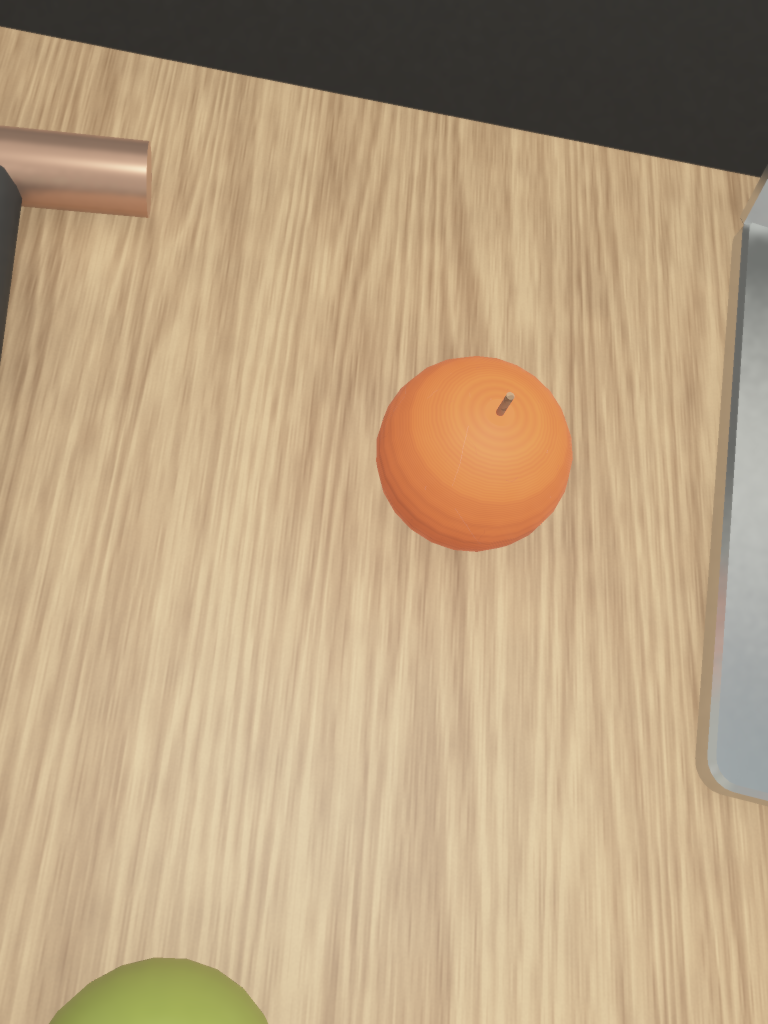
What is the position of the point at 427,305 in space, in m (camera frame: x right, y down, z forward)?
(0.017, -0.079, 0.356)

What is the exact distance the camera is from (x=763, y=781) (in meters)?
0.30

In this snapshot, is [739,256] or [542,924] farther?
[739,256]

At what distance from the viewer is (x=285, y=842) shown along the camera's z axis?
275mm

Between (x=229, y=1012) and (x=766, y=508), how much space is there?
242mm

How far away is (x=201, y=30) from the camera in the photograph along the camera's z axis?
68.7cm

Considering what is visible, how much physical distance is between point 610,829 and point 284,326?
0.676 ft

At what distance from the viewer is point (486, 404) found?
0.904ft

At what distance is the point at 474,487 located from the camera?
27.3cm

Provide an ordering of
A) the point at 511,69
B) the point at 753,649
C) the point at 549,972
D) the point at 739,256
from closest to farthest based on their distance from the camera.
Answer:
the point at 549,972
the point at 753,649
the point at 739,256
the point at 511,69

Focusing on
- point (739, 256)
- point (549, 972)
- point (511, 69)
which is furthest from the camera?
point (511, 69)

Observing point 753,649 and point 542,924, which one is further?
point 753,649

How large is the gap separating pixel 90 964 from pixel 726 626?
22.3 cm

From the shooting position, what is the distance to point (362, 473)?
324 mm

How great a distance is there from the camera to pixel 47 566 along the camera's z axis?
0.958 ft

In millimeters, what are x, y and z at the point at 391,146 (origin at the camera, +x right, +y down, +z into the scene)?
(3, -151, 382)

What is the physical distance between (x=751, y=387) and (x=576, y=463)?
3.03 inches

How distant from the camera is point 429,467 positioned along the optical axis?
275 mm

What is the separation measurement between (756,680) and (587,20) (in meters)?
0.54

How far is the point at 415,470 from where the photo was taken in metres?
0.28

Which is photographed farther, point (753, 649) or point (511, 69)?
point (511, 69)

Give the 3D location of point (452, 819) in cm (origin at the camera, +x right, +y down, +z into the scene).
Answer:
(2.1, 9.5, 28.6)

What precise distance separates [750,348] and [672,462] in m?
0.06
